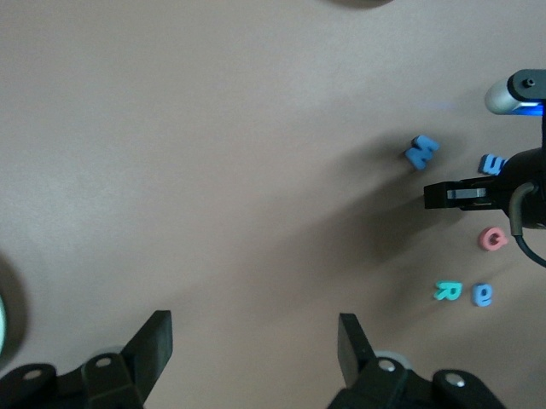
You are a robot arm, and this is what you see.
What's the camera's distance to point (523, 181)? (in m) roughly 0.283 m
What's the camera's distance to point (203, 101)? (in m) roughly 0.377 m
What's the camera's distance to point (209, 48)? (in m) roughly 0.370 m
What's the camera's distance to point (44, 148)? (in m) roughly 0.358 m
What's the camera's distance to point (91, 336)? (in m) roughly 0.395 m
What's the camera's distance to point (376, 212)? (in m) roughly 0.430 m
